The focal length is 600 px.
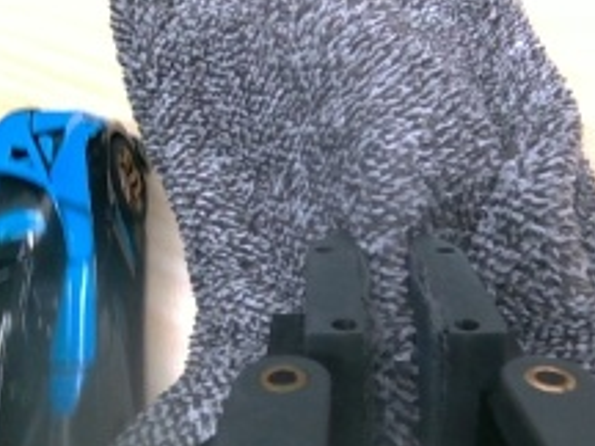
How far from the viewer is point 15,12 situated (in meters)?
0.234

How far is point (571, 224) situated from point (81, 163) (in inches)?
4.50

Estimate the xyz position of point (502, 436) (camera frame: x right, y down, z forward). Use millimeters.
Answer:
(22, 23, 62)

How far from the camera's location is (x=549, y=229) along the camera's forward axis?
100 millimetres

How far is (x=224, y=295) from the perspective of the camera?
0.114 m

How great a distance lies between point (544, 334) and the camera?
0.094 meters

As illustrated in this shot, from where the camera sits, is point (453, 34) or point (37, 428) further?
point (453, 34)

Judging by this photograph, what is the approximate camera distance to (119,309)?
5.41 inches

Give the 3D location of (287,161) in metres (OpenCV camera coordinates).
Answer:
(-0.002, -0.012, 0.119)

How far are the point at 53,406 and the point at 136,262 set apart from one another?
0.152 feet

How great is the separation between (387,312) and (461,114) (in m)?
0.046

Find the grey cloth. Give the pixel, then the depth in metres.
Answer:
[364,97], 0.118 metres

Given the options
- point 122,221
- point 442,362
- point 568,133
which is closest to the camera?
point 442,362

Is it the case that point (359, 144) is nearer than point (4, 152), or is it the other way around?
point (359, 144)

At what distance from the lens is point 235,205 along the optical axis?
0.120m

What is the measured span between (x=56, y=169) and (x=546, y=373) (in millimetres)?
129

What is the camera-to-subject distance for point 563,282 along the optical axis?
9.7 centimetres

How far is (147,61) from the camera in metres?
0.131
